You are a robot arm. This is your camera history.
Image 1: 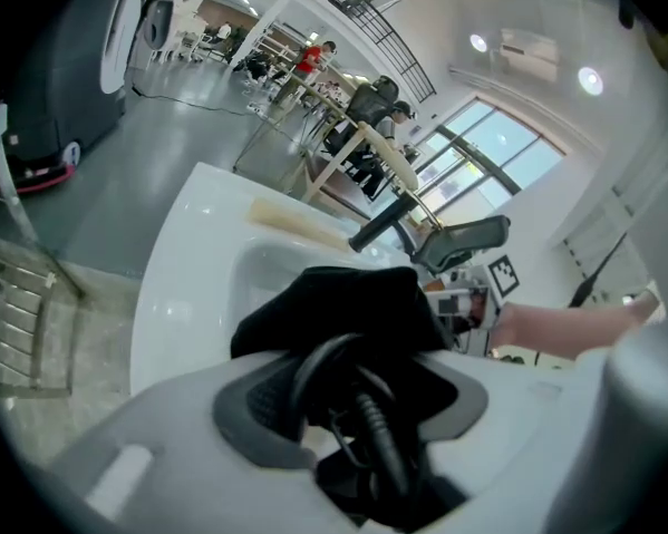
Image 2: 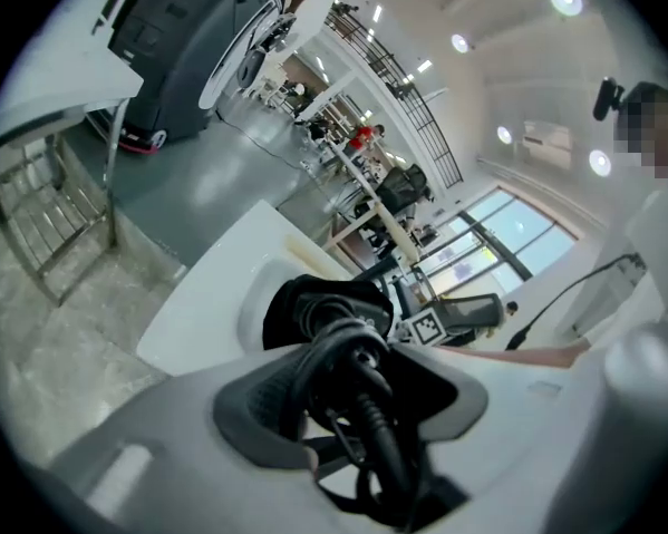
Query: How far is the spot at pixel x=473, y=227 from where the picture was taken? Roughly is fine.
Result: 166 inches or so.
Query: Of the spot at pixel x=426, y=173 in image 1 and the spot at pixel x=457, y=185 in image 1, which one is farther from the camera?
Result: That's the spot at pixel x=426, y=173 in image 1.
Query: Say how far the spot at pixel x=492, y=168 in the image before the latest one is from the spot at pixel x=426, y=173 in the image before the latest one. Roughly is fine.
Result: Roughly 73 inches.
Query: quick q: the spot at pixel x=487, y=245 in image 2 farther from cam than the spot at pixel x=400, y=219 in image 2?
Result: yes
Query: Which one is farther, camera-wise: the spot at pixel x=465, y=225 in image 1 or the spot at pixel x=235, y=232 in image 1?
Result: It would be the spot at pixel x=465, y=225 in image 1.
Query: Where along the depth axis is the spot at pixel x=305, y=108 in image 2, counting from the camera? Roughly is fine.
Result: Looks like 147 inches.
